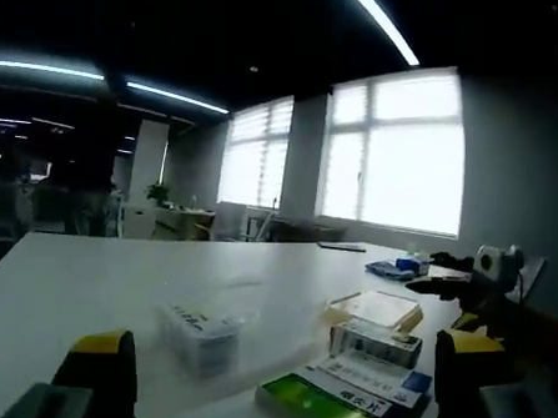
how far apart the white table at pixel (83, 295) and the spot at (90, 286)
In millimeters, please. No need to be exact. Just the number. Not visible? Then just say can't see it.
56

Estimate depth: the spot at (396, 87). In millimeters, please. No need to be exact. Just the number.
2605

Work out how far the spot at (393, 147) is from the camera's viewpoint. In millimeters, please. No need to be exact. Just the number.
2605

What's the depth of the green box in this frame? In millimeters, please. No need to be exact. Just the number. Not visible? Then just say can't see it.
192

